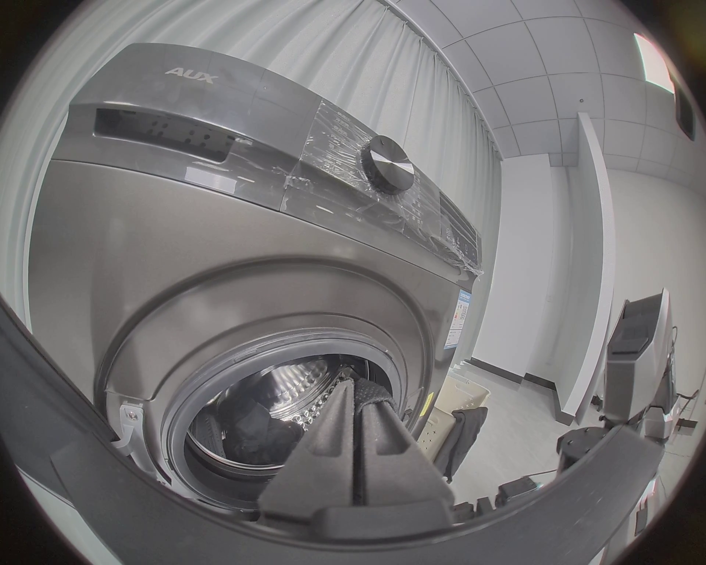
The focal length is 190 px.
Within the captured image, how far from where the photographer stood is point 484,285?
1898mm

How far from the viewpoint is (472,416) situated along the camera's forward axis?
45.9 centimetres

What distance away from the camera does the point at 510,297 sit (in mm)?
1836

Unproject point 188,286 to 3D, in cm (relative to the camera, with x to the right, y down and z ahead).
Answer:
(-11.1, 0.3, 10.4)

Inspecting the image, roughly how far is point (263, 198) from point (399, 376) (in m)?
0.266

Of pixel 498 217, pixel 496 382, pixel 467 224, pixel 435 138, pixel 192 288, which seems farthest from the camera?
pixel 498 217

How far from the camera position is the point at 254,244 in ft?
0.395

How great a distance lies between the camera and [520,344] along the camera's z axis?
65.82 inches

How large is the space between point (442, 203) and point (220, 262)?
0.864 feet

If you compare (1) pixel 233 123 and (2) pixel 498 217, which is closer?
(1) pixel 233 123

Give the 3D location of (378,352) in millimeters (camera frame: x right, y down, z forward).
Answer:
(30, 83, 215)

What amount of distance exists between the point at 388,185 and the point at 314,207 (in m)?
0.068

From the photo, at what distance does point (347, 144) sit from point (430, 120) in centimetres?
141.7

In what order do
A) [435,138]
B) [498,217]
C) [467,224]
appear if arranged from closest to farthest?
[467,224], [435,138], [498,217]

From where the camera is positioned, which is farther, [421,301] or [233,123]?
[421,301]

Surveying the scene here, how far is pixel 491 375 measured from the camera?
177.9 cm

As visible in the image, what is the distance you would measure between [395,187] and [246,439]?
511 mm

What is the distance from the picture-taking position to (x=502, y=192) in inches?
79.42

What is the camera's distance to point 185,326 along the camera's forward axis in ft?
0.361

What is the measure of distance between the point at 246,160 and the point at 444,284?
0.275 meters

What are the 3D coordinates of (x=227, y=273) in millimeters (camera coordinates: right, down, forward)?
(-88, -6, 120)

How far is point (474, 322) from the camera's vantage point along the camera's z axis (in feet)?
6.274
